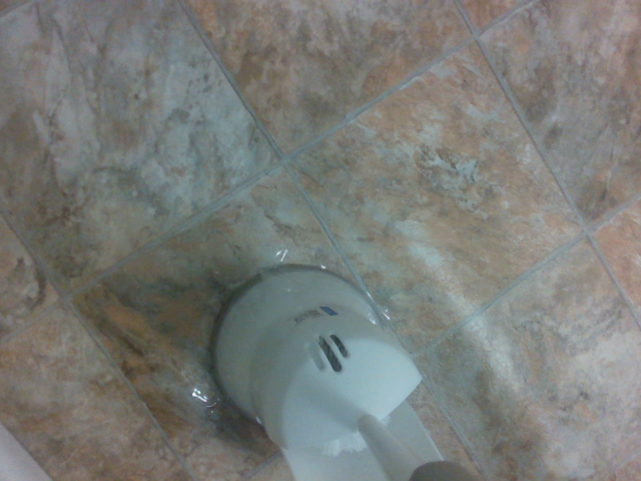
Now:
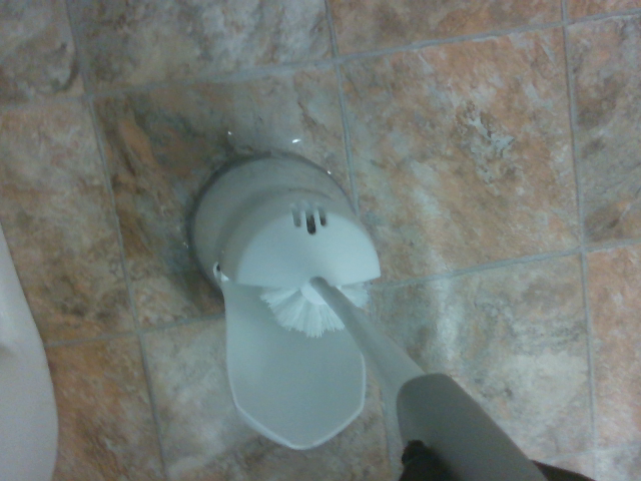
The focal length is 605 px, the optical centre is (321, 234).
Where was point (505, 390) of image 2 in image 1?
[580, 394]
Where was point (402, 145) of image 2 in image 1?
[379, 211]
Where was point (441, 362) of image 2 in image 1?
[510, 397]
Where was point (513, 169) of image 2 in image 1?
[490, 188]
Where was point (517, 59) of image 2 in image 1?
[448, 88]
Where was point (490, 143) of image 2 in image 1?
[458, 174]
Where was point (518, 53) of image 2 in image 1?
[446, 83]
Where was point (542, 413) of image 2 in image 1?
[622, 400]
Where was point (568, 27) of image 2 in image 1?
[480, 38]
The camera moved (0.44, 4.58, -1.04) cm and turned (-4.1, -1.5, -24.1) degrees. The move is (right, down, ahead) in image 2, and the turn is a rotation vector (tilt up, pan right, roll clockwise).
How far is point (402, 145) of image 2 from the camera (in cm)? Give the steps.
In image 1: (379, 211)
Lens distortion: small
Corrected for the turn = (379, 211) rotated by (4.1, 1.5, 24.1) degrees = (408, 198)
Disparity in y = 198 - 145 = 53 px
Pixels from centre = 198 - 234 = -36 px
Depth = (focal length * move down - pixels from centre * move ahead) / disparity = (605 * 4.58 - (-36) * (-1.04)) / 53 = (2770.9 - 37.44) / 53 = 2733.46 / 53 = 51.6 cm
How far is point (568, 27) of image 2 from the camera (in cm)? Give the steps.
In image 1: (480, 38)
Lens distortion: small
Corrected for the turn = (480, 38) rotated by (4.1, 1.5, 24.1) degrees = (578, 77)
Disparity in y = 77 - 27 = 50 px
Pixels from centre = 77 - 234 = -157 px
Depth = (focal length * move down - pixels from centre * move ahead) / disparity = (605 * 4.58 - (-157) * (-1.04)) / 50 = (2770.9 - 163.28) / 50 = 2607.62 / 50 = 52.2 cm
